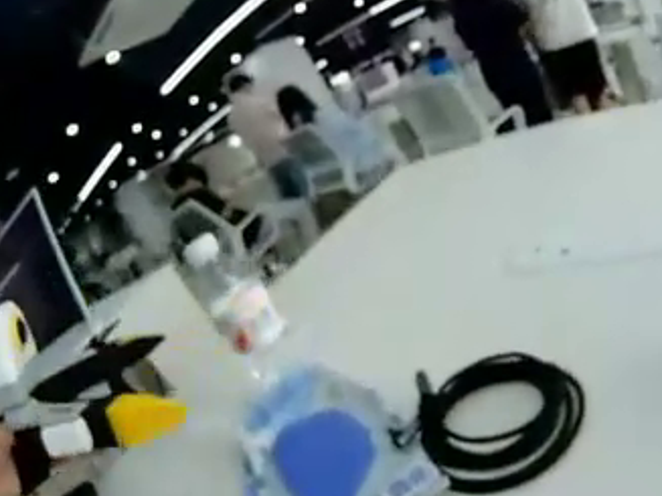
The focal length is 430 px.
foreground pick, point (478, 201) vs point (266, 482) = Point (266, 482).
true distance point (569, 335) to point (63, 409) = 35.8 centimeters.
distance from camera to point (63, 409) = 22.2 centimeters.
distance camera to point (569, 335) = 28.0 centimeters.
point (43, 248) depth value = 55.3 centimeters.
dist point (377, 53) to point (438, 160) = 254.9 centimeters.
